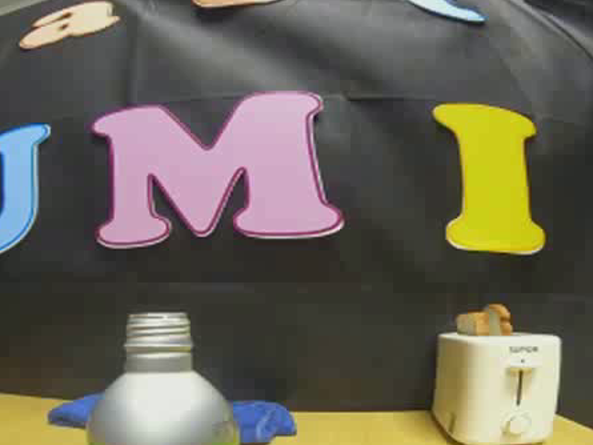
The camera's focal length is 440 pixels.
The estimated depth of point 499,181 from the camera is 26.9 inches.
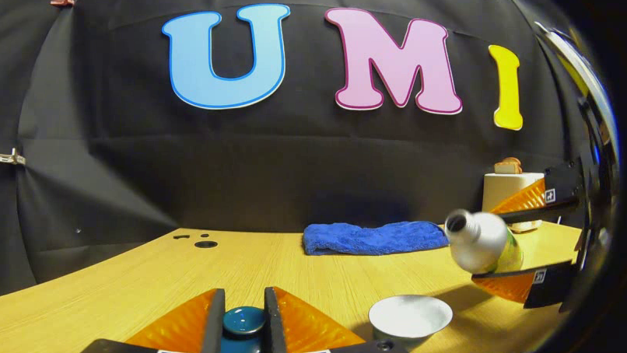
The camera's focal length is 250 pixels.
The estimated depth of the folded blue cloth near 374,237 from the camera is 22.3 inches.
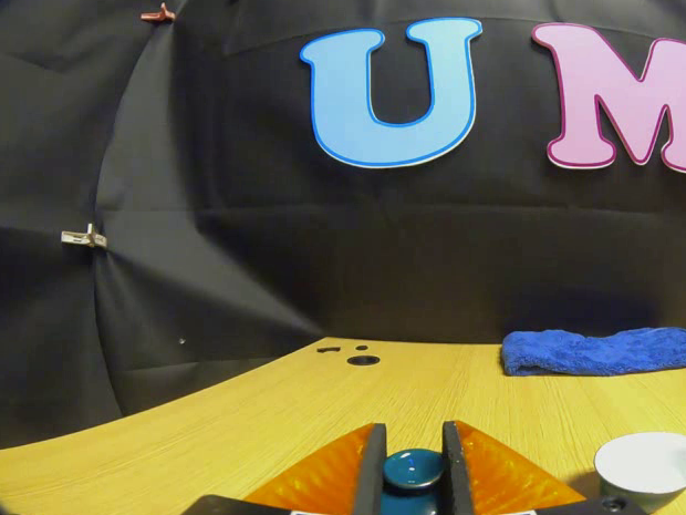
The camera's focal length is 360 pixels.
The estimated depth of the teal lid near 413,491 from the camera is 3.8 inches.
